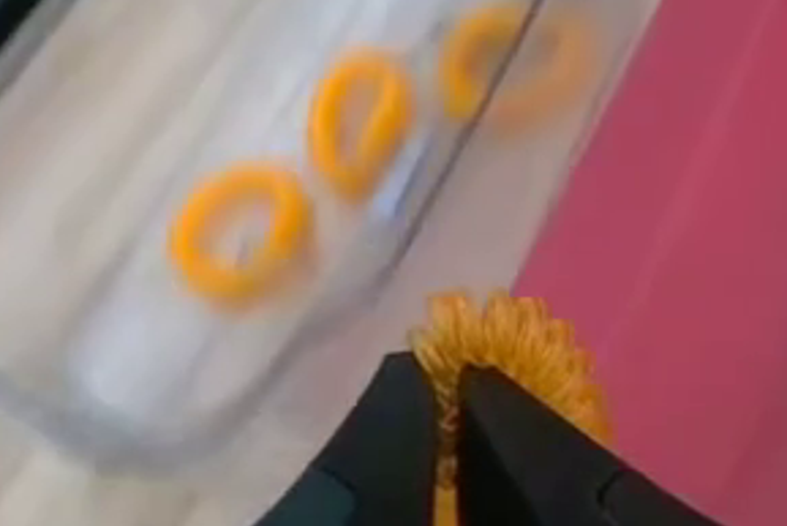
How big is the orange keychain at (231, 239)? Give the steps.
Real size ≈ 5.3 cm
Opposite edges: (179, 266), (308, 202)
Apparent size = √((308 - 179)² + (266 - 202)²) = 144 px
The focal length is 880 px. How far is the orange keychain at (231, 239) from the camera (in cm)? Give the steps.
Depth = focal length × real size / apparent size = 880 × 5.3 / 144 = 32.4 cm
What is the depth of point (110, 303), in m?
0.34
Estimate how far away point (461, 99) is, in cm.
32.8
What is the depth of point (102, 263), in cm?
34.8
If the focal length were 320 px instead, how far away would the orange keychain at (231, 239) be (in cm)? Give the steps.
Depth = focal length × real size / apparent size = 320 × 5.3 / 144 = 11.8 cm
